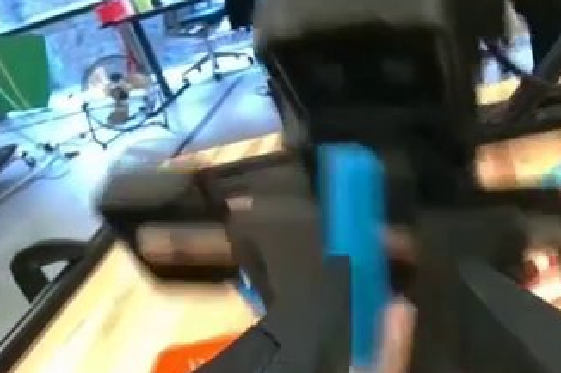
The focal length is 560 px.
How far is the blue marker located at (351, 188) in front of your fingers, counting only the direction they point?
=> Roughly 1.9 cm.
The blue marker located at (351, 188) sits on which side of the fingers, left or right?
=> Left for the blue marker located at (351, 188).
